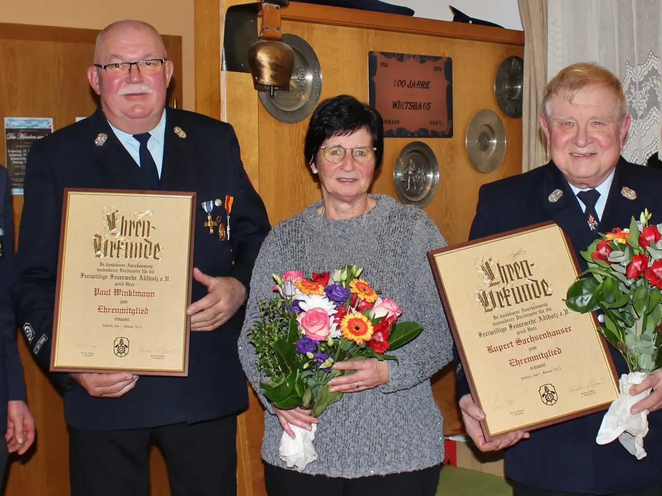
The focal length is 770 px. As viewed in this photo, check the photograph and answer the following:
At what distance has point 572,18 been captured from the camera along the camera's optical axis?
3.92 m

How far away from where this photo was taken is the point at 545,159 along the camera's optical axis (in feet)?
13.1

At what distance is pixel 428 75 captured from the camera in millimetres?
3898

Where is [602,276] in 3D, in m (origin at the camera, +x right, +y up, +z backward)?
(0.63, -0.07, -1.80)

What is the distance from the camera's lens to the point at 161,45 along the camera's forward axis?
2.41m

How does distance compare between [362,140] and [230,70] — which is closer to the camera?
[362,140]

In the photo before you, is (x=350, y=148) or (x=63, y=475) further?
(x=63, y=475)

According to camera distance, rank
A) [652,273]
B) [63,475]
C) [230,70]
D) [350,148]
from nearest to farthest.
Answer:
[652,273] → [350,148] → [230,70] → [63,475]

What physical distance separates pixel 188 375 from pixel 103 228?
49 cm

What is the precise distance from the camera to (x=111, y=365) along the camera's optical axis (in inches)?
83.7

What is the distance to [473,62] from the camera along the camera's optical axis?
13.4 ft

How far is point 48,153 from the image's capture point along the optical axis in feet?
7.73

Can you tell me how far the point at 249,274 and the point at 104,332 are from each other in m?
0.49

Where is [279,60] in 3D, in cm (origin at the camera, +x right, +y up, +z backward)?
(-22, 78, -322)

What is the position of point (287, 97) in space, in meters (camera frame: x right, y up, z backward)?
(-0.19, 0.66, -3.39)

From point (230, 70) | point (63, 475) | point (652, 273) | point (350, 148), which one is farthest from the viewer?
point (63, 475)

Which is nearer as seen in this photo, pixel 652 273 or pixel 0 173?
pixel 652 273

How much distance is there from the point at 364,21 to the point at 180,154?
61.1 inches

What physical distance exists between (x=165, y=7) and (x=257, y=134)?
1278 mm

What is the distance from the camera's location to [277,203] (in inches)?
134

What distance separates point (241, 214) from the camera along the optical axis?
100 inches

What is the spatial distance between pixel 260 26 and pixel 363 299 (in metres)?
1.79

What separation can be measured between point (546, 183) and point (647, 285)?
40cm
